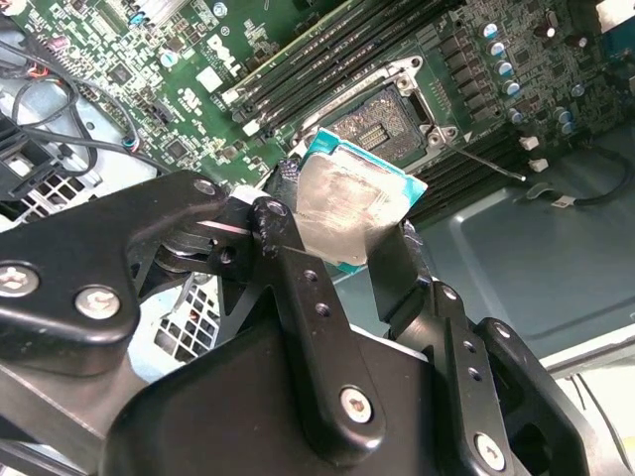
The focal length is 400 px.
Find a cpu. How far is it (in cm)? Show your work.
Position in the image: (347, 213)
Opposite edges: (297, 178), (387, 228)
Size in pixels = √((387 − 297)² + (228 − 178)²) = 103 px
Real size ≈ 3.9 cm
Depth = focal length × real size ÷ size in pixels = 400 × 3.9 ÷ 103 = 15.1 cm
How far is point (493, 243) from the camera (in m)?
0.275
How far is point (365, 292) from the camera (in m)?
0.313
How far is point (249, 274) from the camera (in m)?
0.112
